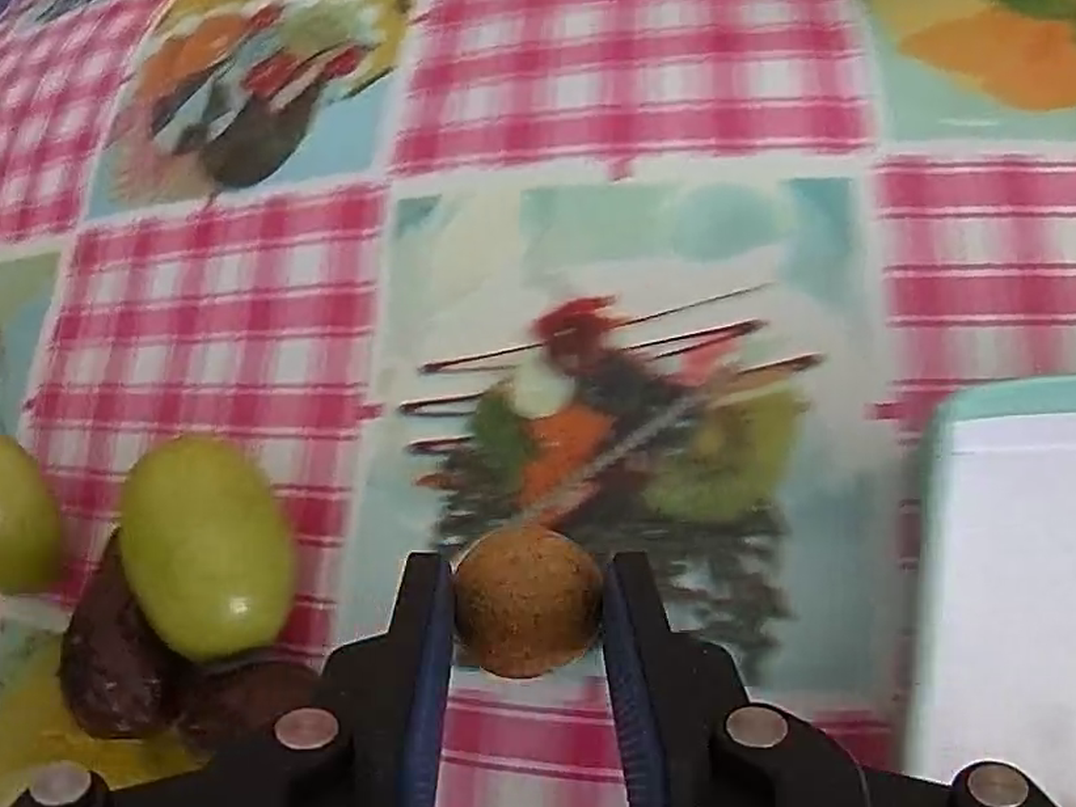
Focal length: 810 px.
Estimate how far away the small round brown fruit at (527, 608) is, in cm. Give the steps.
Physical size ≈ 2.6 cm
Opposite edges: (527, 519), (527, 679)
Apparent size = 679 - 519 = 160 px
Depth = focal length × physical size / apparent size = 810 × 2.6 / 160 = 13.2 cm
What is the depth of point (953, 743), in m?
0.124
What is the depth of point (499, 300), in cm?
18.6
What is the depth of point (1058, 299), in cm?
14.8
